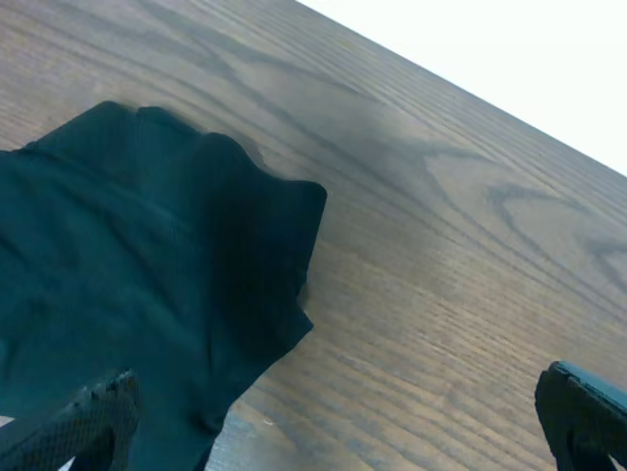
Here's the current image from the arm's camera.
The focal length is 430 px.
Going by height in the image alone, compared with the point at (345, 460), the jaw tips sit higher.
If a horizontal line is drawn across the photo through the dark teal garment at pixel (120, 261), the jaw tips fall below it.
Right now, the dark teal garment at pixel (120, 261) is 0.191 m from the gripper tips.
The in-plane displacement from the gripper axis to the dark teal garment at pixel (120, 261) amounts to 0.124 m to the left and 0.046 m down.
